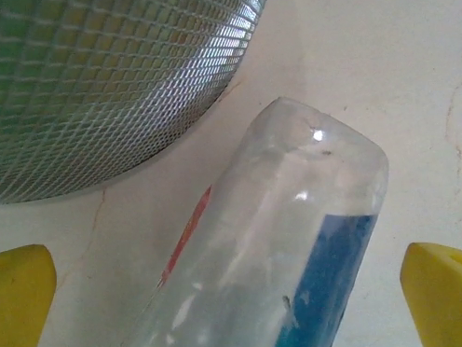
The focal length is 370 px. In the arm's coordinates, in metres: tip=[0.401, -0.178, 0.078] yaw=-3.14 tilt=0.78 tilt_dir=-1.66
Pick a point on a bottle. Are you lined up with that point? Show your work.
Bottle: pixel (294, 211)
Spot straight below the gripper: (225, 263)
Offset right in the picture ≈ 0.020 m
Offset up in the picture ≈ 0.014 m
Picture right, in the arm's axes = (cos(yaw), sin(yaw)) = (cos(-3.14), sin(-3.14)) = (-1.000, -0.002)
Picture up, in the arm's axes = (-sin(yaw), cos(yaw)) = (0.002, -1.000)
Move = offset right · picture right + offset up · picture up = 0.020 · (-1.000, -0.002) + 0.014 · (0.002, -1.000) = (-0.020, -0.014) m
Goal = tip + move = (0.401, -0.178) + (-0.020, -0.014) = (0.381, -0.192) m
Distance to move = √((-0.020)² + (-0.014)²) = 0.024 m
Lined up (within 0.02 m)? 0.024 ≥ 0.02, so no
